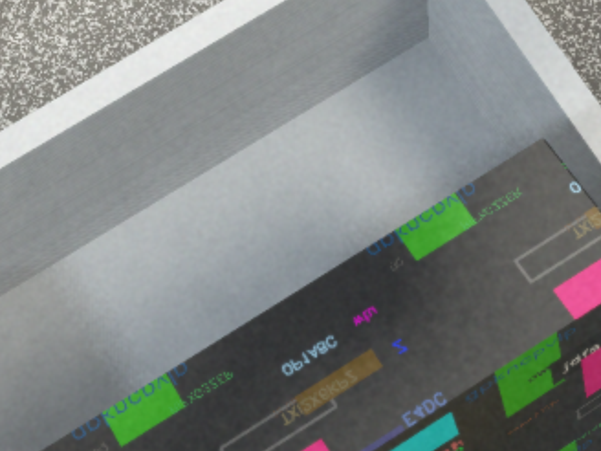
[request] dist the box at column 341, row 448 to point column 99, row 112? Roughly is fine.
[reply] roughly 157 mm
[request] dist point column 563, row 48 to point column 70, row 164? Roughly is fine.
[reply] roughly 216 mm
[request] dist point column 314, row 65 to point column 149, row 167? Roughly is fine.
[reply] roughly 74 mm
[request] dist point column 156, row 13 to point column 565, row 72? Roughly is fine.
[reply] roughly 212 mm
[request] Let me know the depth of point column 99, row 112. Roughly is fine.
[reply] roughly 567 mm
[request] I'm trying to figure out if point column 314, row 65 or the box at column 341, row 448 is closer to the camera. Which?
[reply] the box at column 341, row 448
